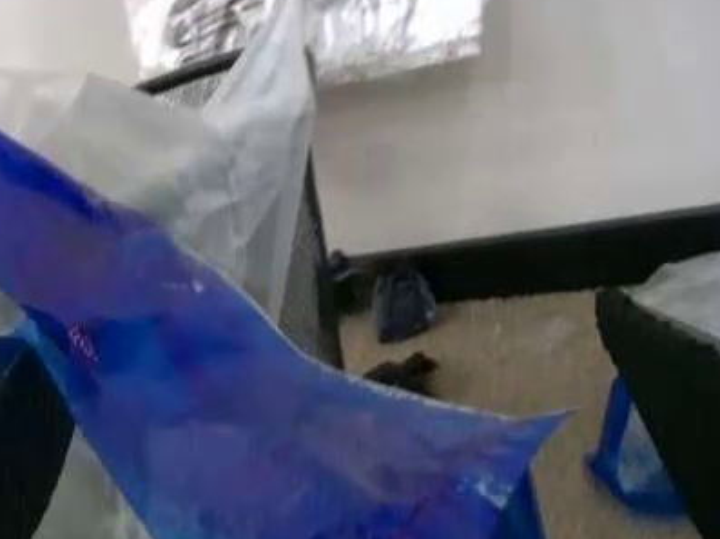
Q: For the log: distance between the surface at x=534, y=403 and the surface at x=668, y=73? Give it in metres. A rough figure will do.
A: 0.22 metres.
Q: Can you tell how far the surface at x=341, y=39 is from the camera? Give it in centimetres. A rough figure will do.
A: 47 centimetres.
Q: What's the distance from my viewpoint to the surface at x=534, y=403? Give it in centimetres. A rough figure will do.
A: 48 centimetres.
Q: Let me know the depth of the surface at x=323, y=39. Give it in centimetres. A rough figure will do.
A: 48 centimetres.
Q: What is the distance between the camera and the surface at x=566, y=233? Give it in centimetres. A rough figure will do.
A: 56 centimetres.
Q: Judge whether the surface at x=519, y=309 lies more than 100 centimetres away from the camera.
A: No.
